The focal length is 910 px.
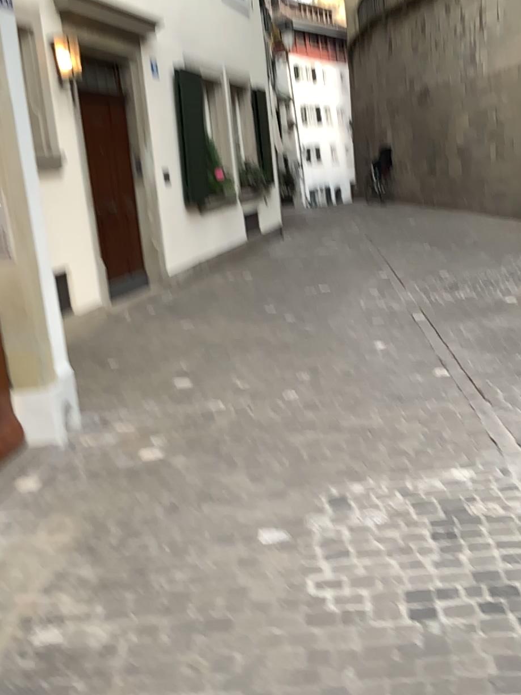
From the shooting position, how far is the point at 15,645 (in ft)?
9.66

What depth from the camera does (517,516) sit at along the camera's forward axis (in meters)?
3.50

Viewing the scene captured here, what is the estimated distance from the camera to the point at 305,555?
11.0 feet

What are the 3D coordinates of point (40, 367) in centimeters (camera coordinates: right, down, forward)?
(-119, 11, 503)

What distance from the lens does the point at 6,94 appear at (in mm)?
4659

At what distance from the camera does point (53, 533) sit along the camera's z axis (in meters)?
3.75

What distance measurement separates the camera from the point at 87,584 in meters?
3.29

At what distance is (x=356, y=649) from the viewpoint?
2.72 meters

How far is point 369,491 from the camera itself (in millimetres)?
3906

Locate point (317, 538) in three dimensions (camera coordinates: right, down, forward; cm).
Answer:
(22, 73, 350)

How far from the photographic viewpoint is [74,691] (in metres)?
2.67
